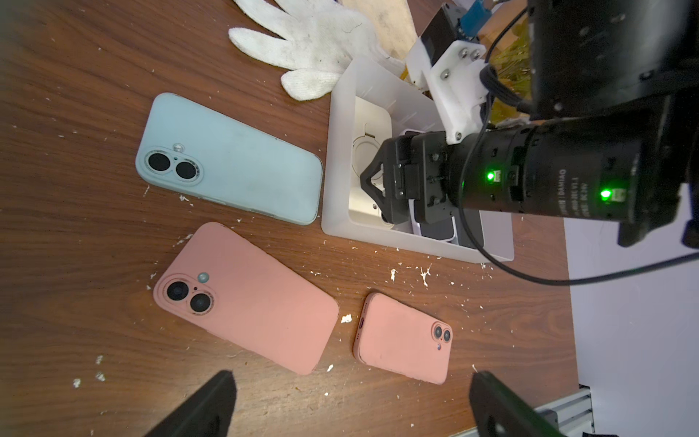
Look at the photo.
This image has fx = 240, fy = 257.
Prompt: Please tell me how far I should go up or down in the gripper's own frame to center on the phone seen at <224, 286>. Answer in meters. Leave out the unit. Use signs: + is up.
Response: -0.046

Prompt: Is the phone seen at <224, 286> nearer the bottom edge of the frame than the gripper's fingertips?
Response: no

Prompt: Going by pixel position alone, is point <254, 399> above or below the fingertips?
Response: below

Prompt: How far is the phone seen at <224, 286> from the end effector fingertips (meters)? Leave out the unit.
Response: 0.158

